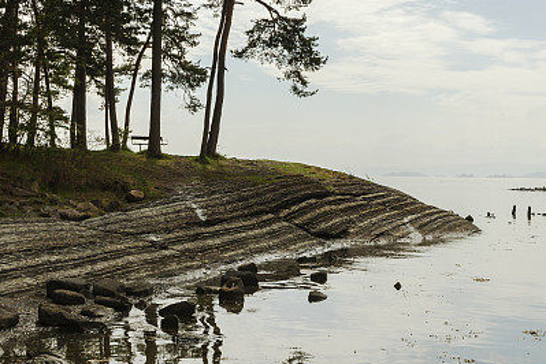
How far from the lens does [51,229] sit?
20929mm

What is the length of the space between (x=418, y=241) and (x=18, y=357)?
27.1 meters

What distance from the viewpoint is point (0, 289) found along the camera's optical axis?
1690 cm

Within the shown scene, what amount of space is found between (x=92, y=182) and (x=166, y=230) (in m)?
5.95

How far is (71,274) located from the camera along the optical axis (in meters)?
18.8

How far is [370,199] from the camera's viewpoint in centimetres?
3842

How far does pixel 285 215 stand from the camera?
31297 millimetres

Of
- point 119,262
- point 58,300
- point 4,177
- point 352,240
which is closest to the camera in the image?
point 58,300

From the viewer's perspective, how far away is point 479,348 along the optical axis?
42.7ft

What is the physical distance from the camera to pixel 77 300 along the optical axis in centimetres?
1625

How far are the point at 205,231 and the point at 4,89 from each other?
10.2 meters

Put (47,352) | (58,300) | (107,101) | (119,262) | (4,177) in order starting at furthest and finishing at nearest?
(107,101) > (4,177) > (119,262) > (58,300) > (47,352)

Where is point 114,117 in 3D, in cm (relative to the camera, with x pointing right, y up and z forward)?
(-1011, 431, 4170)

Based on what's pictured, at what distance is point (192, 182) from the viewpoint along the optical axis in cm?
3337

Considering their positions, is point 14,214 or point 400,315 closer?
point 400,315

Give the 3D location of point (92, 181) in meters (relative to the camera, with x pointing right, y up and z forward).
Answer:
(-7.78, 0.09, 28.57)

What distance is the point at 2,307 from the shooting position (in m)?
14.8

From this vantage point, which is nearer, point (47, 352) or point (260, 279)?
point (47, 352)

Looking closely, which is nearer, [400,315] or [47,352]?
[47,352]

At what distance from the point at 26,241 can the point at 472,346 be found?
13.4 metres

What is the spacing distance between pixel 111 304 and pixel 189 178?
18.1 metres

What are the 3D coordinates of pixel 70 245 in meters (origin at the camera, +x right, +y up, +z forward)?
(-6.12, -1.92, 20.26)

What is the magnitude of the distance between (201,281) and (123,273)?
2515mm
